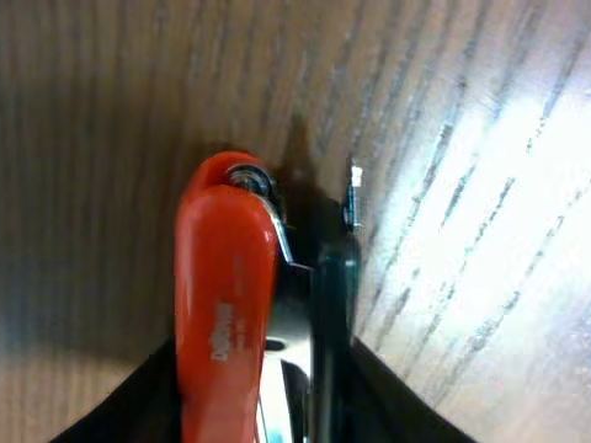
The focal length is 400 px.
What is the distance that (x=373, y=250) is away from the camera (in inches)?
3.36

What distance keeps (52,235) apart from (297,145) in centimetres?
5.6

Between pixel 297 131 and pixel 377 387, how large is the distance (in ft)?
0.159

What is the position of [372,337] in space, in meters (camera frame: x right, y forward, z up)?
(0.018, 0.095, -0.027)

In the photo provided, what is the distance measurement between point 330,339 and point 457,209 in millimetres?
36

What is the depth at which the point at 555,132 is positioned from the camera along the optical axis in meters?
0.076

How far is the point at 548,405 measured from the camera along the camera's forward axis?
0.349ft

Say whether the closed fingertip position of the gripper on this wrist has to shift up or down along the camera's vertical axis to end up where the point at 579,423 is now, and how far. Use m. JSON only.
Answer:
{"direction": "down", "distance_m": 0.018}

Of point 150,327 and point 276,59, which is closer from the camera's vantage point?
point 276,59

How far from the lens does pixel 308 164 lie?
77 mm

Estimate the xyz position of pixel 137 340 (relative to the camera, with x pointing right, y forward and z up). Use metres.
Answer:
(-0.038, 0.094, -0.029)

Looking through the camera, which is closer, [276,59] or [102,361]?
[276,59]

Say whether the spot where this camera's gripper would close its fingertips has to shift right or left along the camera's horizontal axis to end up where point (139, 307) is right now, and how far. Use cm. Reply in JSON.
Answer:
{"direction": "left", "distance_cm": 2.8}

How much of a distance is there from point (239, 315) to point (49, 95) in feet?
0.174

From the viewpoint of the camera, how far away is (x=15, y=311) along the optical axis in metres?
0.090

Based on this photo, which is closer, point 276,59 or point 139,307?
point 276,59

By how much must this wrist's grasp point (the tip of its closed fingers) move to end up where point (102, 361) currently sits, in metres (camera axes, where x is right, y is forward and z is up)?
(-0.041, 0.002, -0.001)

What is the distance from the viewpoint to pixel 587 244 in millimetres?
86

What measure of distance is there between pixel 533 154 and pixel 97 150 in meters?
0.082

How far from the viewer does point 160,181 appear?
7.7 cm

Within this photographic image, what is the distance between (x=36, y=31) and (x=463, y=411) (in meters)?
0.128

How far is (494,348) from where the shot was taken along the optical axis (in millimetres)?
98

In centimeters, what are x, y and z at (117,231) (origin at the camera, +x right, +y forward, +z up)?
(-3.8, 8.2, -0.2)

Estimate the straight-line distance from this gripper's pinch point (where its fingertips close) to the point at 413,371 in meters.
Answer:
0.037

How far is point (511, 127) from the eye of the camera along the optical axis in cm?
7.5
